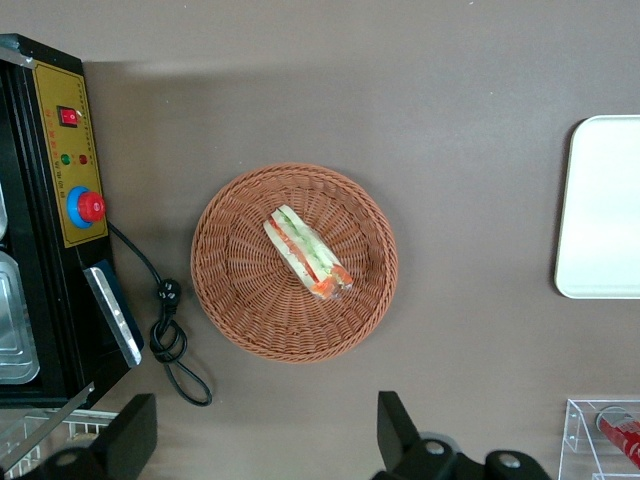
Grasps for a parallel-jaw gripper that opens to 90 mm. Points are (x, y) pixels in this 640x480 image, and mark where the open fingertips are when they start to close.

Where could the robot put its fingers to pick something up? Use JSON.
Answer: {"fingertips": [[148, 318], [183, 318]]}

